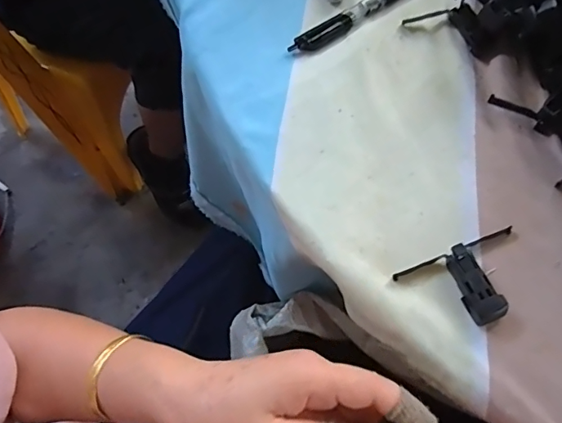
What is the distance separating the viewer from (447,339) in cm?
27.4

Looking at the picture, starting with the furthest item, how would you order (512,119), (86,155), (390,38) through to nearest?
(86,155) → (390,38) → (512,119)

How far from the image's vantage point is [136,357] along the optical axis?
0.295 metres

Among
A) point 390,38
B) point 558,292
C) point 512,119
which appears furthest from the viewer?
point 390,38

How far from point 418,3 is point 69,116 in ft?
2.827

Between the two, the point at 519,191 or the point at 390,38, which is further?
the point at 390,38

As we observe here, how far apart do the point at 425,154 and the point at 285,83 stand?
11.9 centimetres

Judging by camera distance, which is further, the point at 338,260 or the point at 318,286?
the point at 318,286

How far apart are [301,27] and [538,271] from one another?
251 millimetres

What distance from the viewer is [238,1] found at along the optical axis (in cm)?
38.7

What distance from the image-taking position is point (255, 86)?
0.354m

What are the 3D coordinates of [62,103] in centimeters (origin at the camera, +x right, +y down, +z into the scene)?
(-45.9, -22.8, 98.7)

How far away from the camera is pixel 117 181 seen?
119.7cm

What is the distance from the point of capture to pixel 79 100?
3.234 ft

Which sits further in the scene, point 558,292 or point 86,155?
point 86,155

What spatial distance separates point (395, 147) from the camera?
32.7cm

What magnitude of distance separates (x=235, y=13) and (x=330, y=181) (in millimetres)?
173

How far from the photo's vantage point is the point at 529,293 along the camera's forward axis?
28.0cm

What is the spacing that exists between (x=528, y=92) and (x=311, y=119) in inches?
6.56

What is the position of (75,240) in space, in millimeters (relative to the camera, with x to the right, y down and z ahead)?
(-523, 72, 1207)

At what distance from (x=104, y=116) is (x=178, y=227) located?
30.8cm

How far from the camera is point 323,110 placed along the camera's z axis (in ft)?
1.112

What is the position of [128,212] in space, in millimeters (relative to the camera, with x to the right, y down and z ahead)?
(-388, 1, 1198)
